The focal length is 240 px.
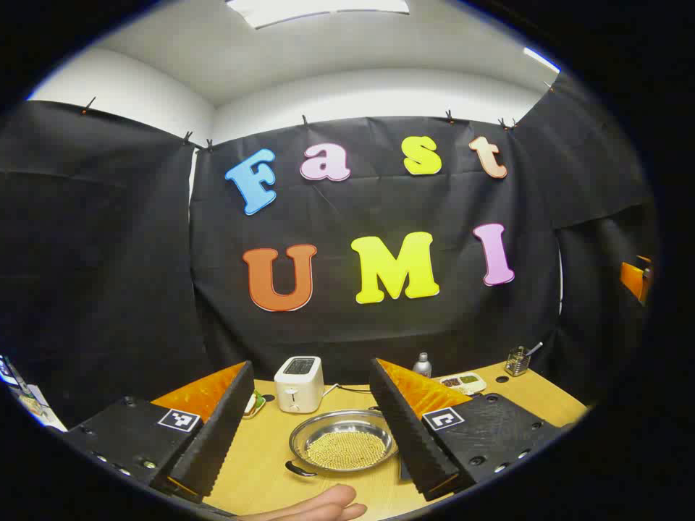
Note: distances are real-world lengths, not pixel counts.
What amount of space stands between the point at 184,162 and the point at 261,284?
34.93 inches

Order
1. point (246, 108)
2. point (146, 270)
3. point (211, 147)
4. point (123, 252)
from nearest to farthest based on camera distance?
point (123, 252) < point (146, 270) < point (211, 147) < point (246, 108)

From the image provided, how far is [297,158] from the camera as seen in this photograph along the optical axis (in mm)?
965

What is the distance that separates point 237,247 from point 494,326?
1.188m

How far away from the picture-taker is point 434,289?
2.915 feet

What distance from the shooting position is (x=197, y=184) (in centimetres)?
91.9

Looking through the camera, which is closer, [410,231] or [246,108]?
[410,231]

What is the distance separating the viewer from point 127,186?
0.598 m

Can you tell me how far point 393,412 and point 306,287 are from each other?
82.6 centimetres

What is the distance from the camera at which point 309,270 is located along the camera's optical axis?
90.8 centimetres

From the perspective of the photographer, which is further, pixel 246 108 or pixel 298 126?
pixel 246 108

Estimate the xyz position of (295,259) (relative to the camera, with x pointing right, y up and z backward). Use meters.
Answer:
(-0.206, 0.005, -0.908)

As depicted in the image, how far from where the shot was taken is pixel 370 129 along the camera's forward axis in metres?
0.998

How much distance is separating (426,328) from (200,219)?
1.134 meters

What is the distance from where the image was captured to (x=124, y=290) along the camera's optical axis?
549 mm

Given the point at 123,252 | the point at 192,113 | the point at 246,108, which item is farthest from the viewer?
the point at 246,108

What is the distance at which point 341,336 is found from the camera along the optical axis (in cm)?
87.1

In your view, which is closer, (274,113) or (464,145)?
(464,145)

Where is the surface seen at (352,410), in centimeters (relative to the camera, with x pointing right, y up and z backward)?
(3.1, -45.1, -49.5)

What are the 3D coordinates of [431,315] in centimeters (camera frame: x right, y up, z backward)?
(34.2, -24.5, -86.9)

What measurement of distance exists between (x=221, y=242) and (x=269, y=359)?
61.4 centimetres

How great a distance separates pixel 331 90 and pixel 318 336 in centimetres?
202.0

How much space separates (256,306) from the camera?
2.874ft
